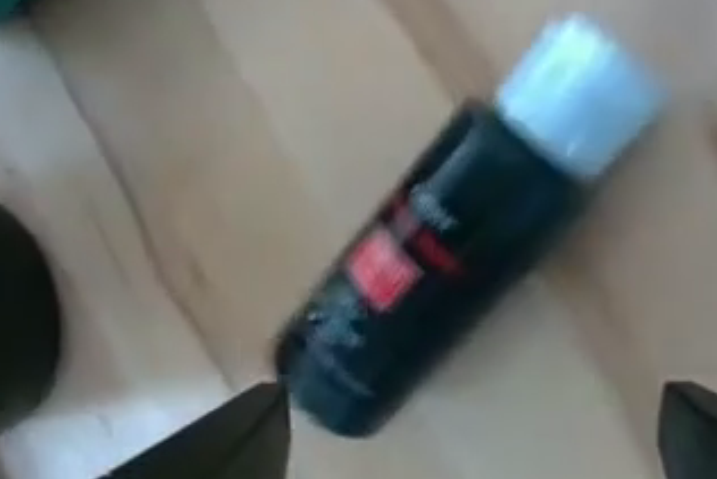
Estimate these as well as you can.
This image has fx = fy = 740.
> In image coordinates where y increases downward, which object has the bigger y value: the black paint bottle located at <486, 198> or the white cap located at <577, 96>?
the black paint bottle
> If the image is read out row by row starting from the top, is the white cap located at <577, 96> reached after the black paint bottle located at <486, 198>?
no
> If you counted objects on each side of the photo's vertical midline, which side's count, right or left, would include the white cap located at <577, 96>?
right
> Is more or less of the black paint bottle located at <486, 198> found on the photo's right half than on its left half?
more
